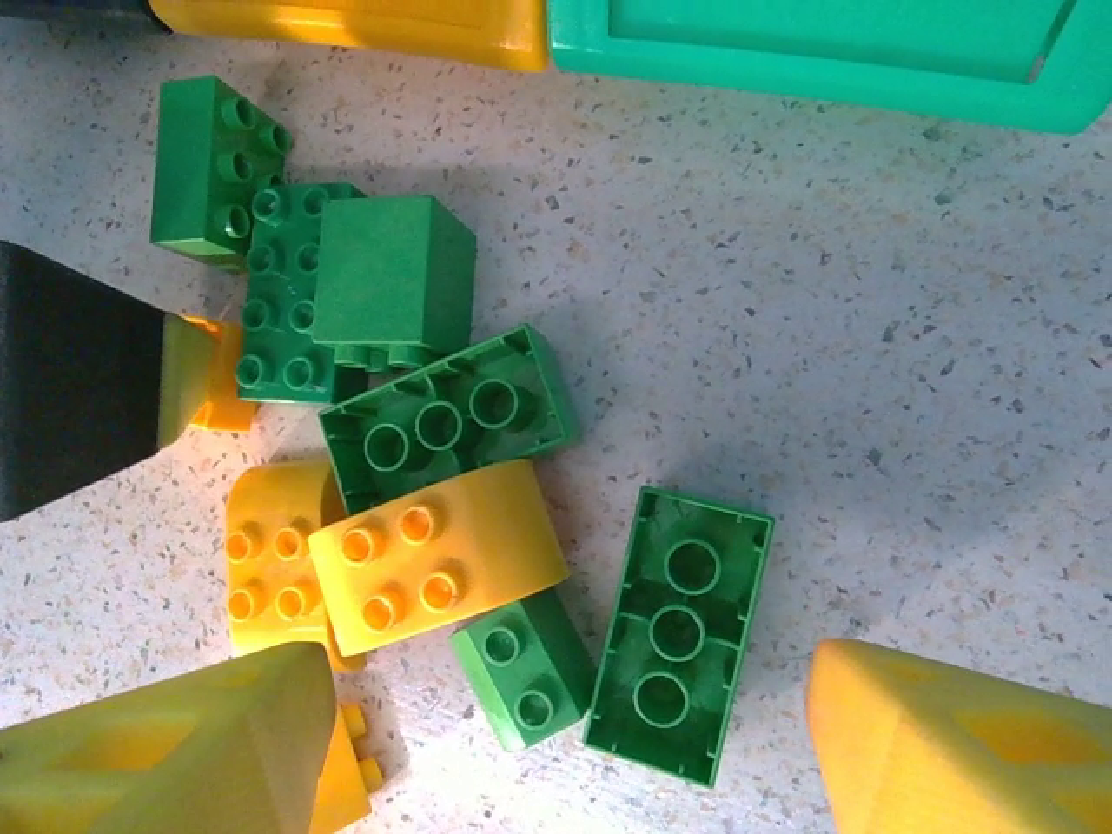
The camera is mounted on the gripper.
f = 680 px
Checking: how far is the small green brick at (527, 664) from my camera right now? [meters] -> 0.160
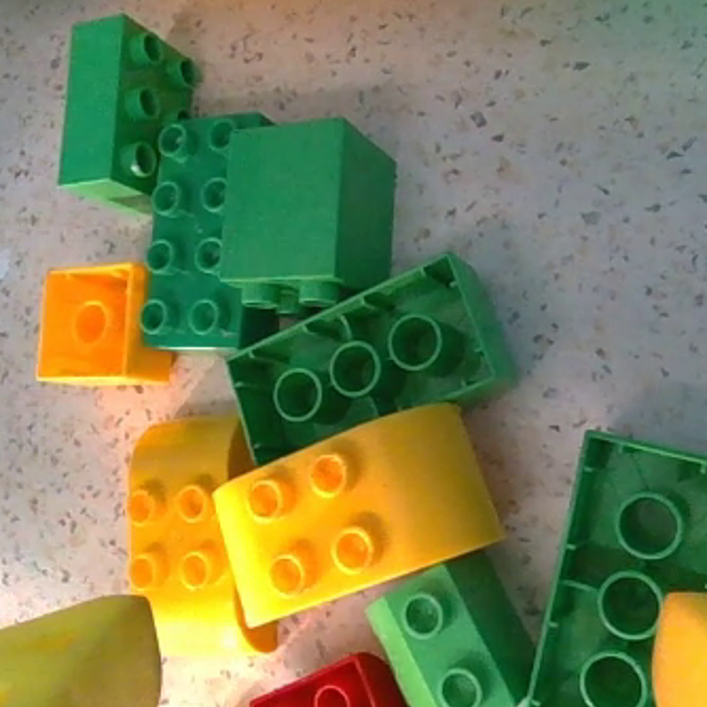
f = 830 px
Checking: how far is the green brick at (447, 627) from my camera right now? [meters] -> 0.169
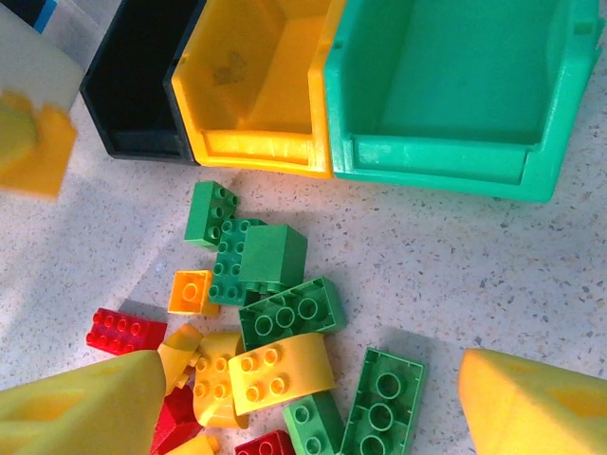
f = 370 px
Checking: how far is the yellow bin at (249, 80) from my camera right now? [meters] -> 0.318
